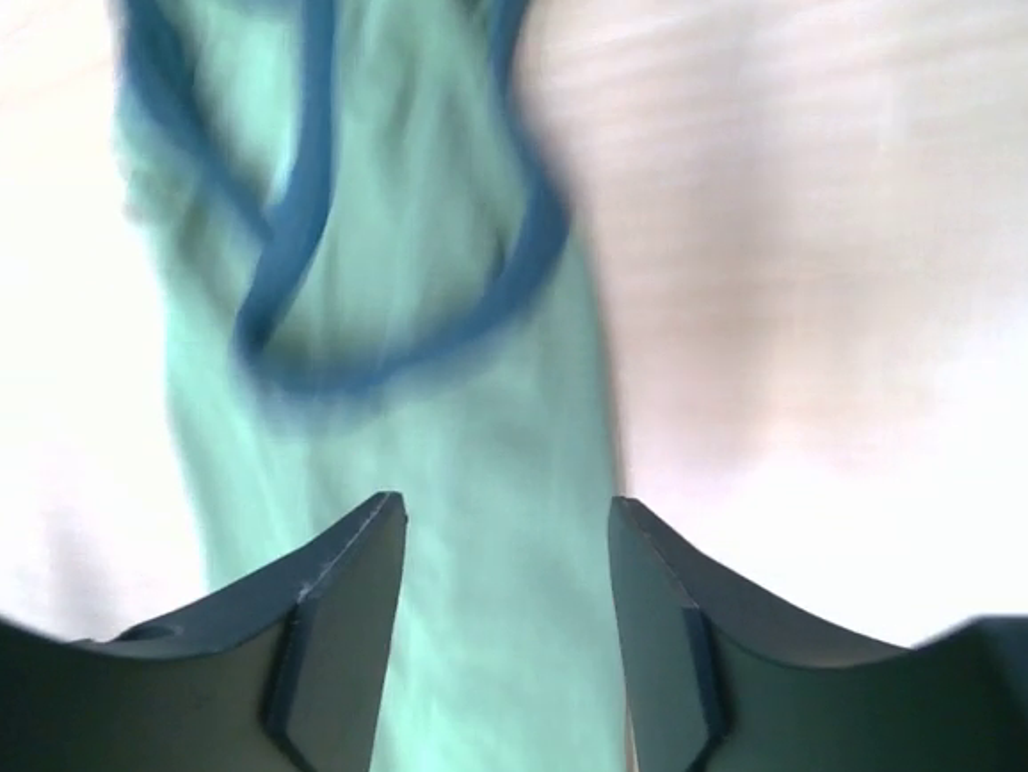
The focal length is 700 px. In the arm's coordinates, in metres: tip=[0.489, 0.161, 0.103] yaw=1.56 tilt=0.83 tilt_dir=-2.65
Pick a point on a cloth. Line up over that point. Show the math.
Cloth: pixel (498, 751)
Spot straight below the gripper: (630, 441)
Offset right in the image ≈ -0.051 m
Offset up in the image ≈ -0.131 m
Image right, in the arm's axes = (cos(yaw), sin(yaw)) = (cos(1.56), sin(1.56)) = (0.011, 1.000)
Image up, in the arm's axes = (-sin(yaw), cos(yaw)) = (-1.000, 0.011)
Move = offset right * image right + offset up * image up = -0.051 * (0.011, 1.000) + (-0.131) * (-1.000, 0.011) = (0.130, -0.052) m
Target = tip + move = (0.489, 0.161) + (0.130, -0.052) = (0.619, 0.109) m
Length of the move = sqrt(0.130^2 + (-0.052)^2) = 0.140 m
Lined up already (within 0.02 m)? 0.140 >= 0.02, so no
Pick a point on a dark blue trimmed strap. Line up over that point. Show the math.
Dark blue trimmed strap: pixel (159, 72)
Spot straight below the gripper: (630, 441)
Offset right in the image ≈ -0.196 m
Offset up in the image ≈ 0.136 m
Image right, in the arm's axes = (cos(yaw), sin(yaw)) = (cos(1.56), sin(1.56)) = (0.011, 1.000)
Image up, in the arm's axes = (-sin(yaw), cos(yaw)) = (-1.000, 0.011)
Move = offset right * image right + offset up * image up = -0.196 * (0.011, 1.000) + 0.136 * (-1.000, 0.011) = (-0.138, -0.195) m
Target = tip + move = (0.489, 0.161) + (-0.138, -0.195) = (0.351, -0.034) m
Length of the move = sqrt((-0.138)^2 + (-0.195)^2) = 0.239 m
Lined up already (within 0.02 m)? 0.239 >= 0.02, so no
